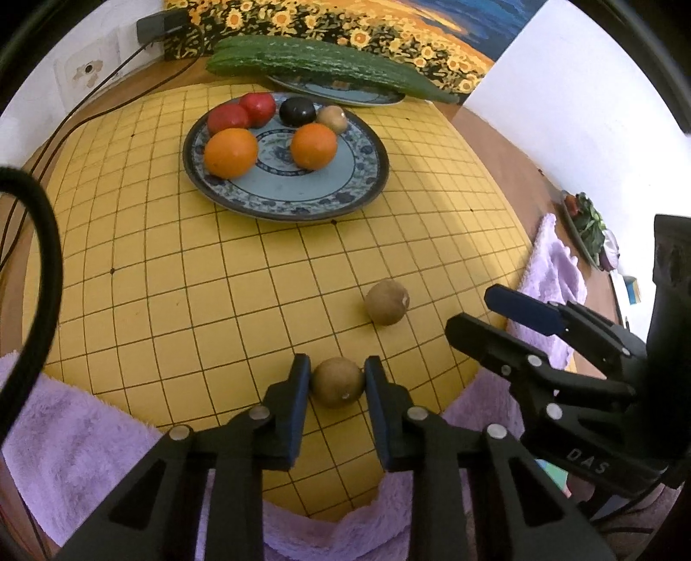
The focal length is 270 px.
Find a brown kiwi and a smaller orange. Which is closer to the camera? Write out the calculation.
Brown kiwi: pixel (337, 382), depth: about 10.8 cm
Smaller orange: pixel (315, 143), depth: about 14.7 cm
Depths: 10.8 < 14.7
Closer: brown kiwi
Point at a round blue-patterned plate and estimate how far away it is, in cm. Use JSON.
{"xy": [341, 92], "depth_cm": 22.4}
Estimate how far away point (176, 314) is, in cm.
11.9
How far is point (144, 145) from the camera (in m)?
0.146
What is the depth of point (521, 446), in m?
0.054
